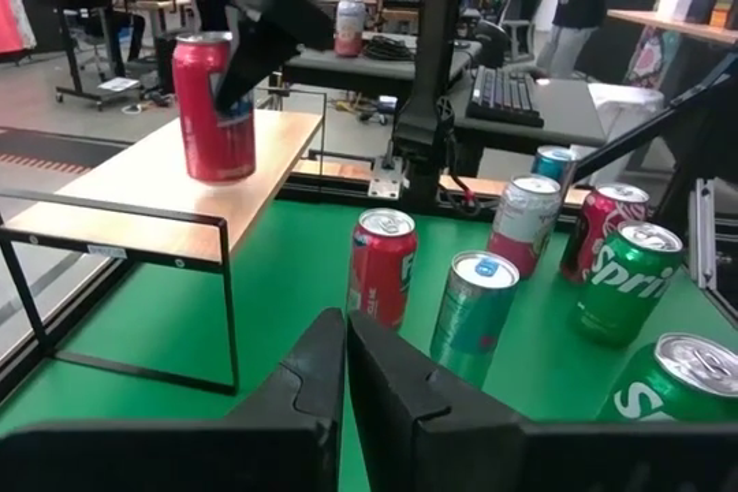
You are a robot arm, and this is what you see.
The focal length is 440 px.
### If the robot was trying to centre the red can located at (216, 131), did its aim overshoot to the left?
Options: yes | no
no

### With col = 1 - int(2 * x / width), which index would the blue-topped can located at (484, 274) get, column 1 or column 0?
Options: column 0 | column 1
column 0

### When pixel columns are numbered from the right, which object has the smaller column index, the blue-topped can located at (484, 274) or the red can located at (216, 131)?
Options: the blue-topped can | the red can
the blue-topped can

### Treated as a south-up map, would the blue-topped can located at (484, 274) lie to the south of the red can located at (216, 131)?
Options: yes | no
no

